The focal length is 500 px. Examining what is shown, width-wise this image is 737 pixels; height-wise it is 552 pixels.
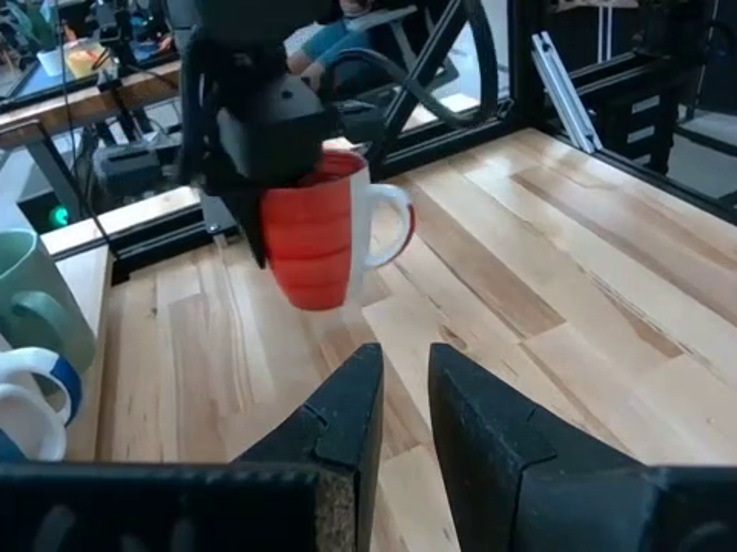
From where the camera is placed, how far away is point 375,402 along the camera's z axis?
0.257 feet

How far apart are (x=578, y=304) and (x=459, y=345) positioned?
0.10 m

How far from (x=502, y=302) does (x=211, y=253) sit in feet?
1.05

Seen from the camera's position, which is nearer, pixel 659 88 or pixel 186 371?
pixel 186 371

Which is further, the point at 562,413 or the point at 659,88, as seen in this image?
the point at 659,88

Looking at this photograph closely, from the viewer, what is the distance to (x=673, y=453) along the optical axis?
280 millimetres

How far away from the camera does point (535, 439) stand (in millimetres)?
64

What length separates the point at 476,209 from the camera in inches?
20.27

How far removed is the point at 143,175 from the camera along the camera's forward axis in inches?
10.86

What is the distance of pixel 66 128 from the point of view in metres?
1.34

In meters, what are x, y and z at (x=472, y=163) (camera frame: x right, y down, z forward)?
(0.123, -0.134, 0.595)

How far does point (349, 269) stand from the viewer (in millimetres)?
353

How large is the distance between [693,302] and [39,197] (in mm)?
2048

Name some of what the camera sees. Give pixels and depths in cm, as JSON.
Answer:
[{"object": "red mug", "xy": [321, 227], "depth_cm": 32.2}]

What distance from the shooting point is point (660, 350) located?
0.34m

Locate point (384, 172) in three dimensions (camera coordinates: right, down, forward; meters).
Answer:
(0.019, -0.125, 0.602)

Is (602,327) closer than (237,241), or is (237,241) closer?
(602,327)
